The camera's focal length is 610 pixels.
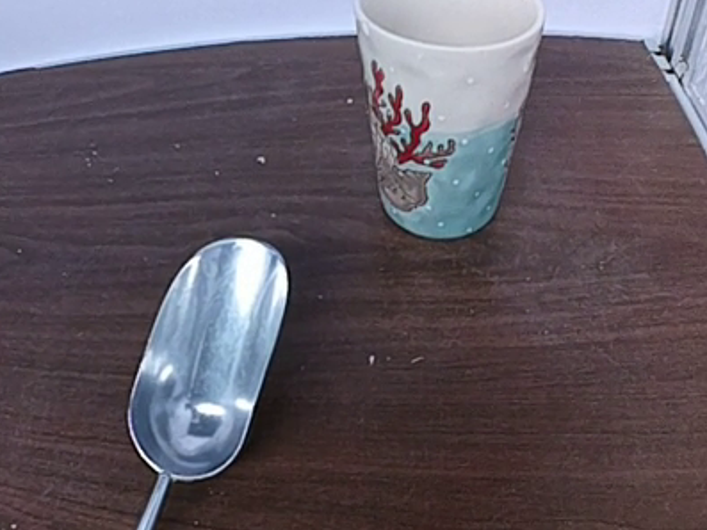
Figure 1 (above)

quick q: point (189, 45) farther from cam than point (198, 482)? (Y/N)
Y
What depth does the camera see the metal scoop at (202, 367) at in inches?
about 10.7 inches
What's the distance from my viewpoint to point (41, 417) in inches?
about 11.7 inches
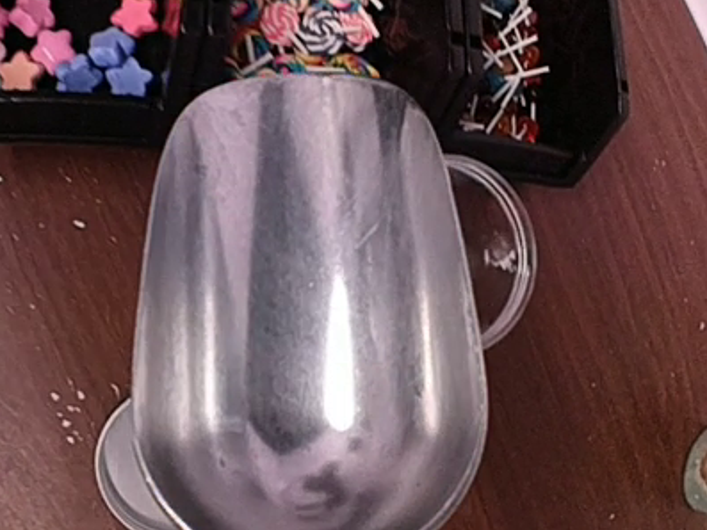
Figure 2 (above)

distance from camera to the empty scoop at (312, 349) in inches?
about 3.6 inches
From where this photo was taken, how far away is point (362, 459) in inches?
about 3.5 inches
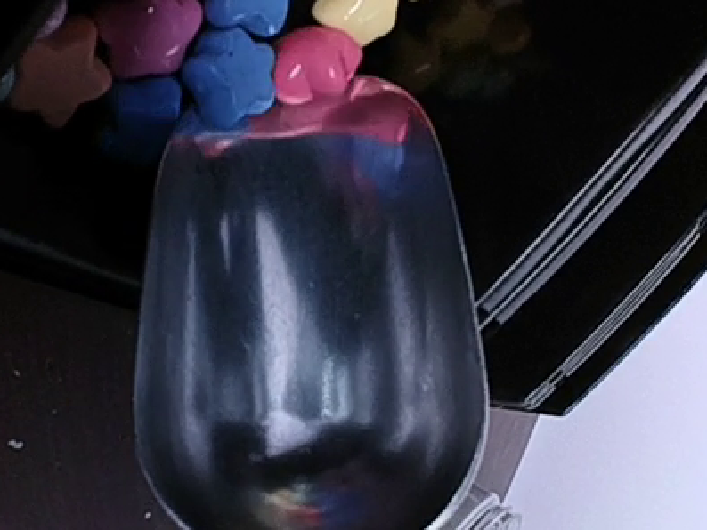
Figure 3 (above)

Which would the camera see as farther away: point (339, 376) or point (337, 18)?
point (337, 18)
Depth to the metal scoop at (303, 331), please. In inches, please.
about 4.1 inches
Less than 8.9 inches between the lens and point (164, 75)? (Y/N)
Y
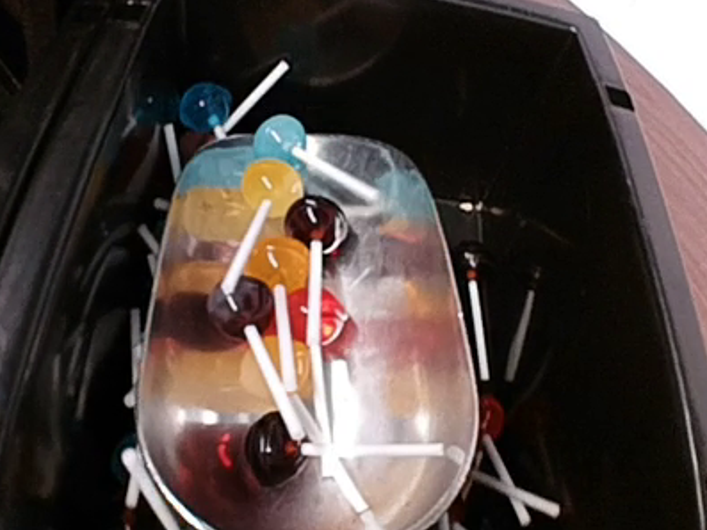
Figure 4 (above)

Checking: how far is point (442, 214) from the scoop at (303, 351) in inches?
about 3.6 inches
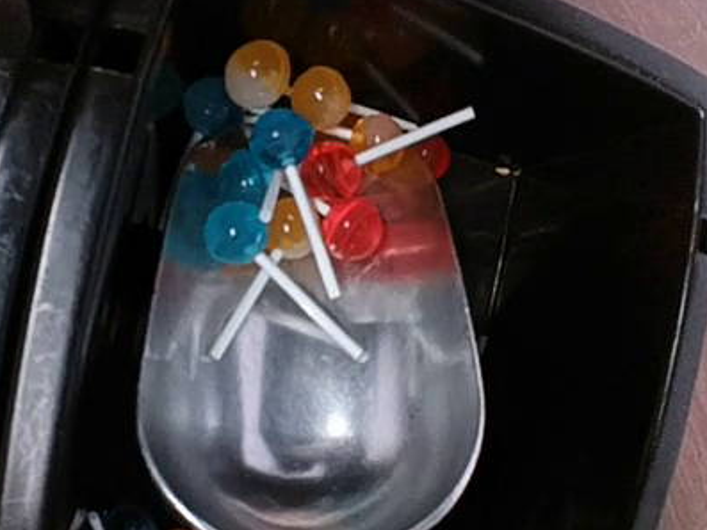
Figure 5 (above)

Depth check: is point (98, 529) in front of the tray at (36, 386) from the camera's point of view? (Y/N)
N
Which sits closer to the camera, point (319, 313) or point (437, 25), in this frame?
point (437, 25)
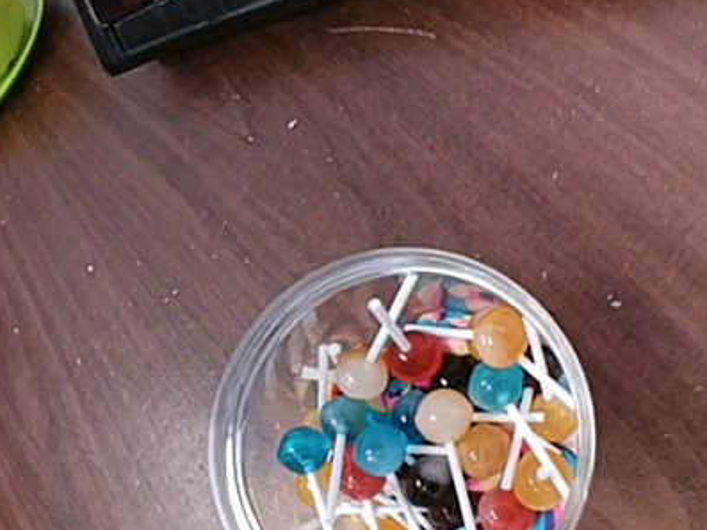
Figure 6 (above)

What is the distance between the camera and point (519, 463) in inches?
about 5.6 inches
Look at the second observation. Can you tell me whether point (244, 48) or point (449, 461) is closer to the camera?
point (449, 461)
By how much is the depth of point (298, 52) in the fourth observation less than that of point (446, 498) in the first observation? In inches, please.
4.4 inches
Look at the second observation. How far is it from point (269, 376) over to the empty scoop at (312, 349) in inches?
about 0.3 inches
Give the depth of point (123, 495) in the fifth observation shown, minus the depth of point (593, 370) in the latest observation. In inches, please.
-2.8 inches
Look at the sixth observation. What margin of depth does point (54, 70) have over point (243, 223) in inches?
about 3.5 inches
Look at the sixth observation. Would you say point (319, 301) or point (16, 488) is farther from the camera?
point (16, 488)
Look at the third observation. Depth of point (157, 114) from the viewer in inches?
about 4.6 inches
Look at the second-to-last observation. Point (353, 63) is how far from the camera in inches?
about 4.8 inches
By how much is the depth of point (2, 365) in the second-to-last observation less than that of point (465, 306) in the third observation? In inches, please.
1.3 inches
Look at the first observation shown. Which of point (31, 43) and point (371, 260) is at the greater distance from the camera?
point (31, 43)
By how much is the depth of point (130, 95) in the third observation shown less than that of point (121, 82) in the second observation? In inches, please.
5.7 inches
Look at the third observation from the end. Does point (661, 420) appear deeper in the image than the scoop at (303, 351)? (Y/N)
N
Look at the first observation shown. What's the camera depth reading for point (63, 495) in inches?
about 10.6 inches
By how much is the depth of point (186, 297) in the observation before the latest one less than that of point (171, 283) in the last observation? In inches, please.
5.8 inches
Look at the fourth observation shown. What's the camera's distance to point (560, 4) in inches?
about 20.3 inches
